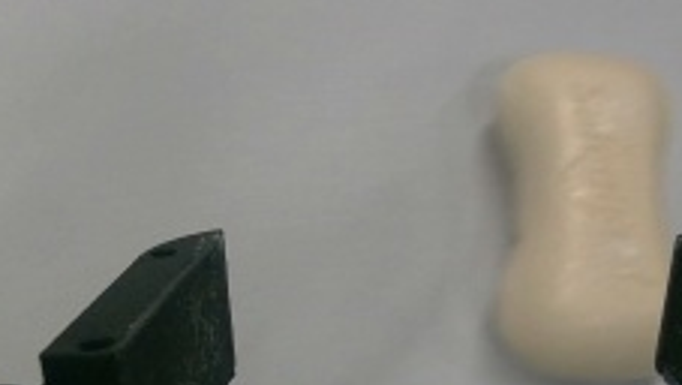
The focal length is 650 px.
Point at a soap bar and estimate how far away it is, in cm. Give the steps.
Position in the image: (581, 121)
Endpoints: (582, 55), (582, 377)
Apparent span = 377 - 55 = 322 px
True span ≈ 8.9 cm
Depth = focal length · true span / apparent span = 650 · 8.9 / 322 = 18.0 cm
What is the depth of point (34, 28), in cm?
19.4
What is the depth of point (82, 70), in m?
0.192
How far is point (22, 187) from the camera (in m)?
0.180
